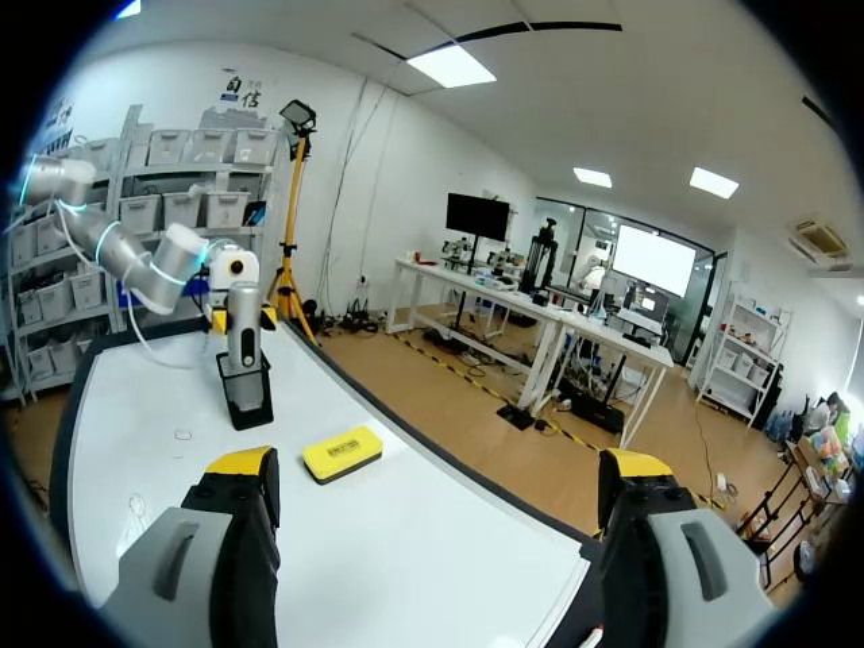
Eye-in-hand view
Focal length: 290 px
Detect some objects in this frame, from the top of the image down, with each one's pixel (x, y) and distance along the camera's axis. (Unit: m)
- ceiling light panel: [600, 178], 3.566 m
- black monitor: [486, 218], 2.349 m
- large white screen: [667, 265], 1.466 m
- yellow tripod: [289, 304], 1.830 m
- white table: [658, 359], 1.275 m
- yellow whiteboard eraser: [328, 461], 0.311 m

